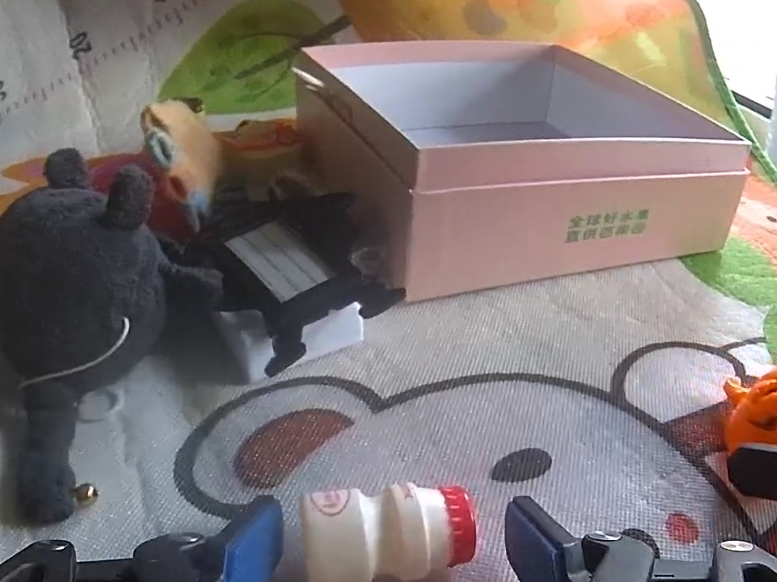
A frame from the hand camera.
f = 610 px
**For a two-finger grasp, how wide is the small white bottle?**
21 millimeters

**how long is the thing, the small white bottle**
41 millimeters

**Depth-wise, the pink cardboard box or the small white bottle: which comes first?**
the small white bottle

**What's the 3D distance the small white bottle at (410,530) to the pink cardboard box at (500,162)?**
150 millimeters

